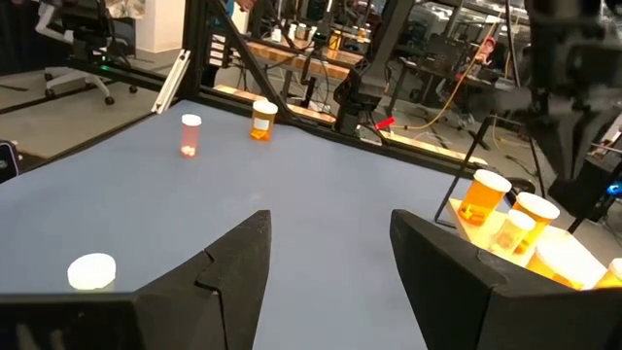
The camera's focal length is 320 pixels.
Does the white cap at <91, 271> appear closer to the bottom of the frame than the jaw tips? Yes.
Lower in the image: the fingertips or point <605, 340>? In the image, point <605, 340> appears lower than the fingertips.
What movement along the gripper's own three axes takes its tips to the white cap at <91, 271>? Approximately 15 cm left, 8 cm down and 7 cm forward.
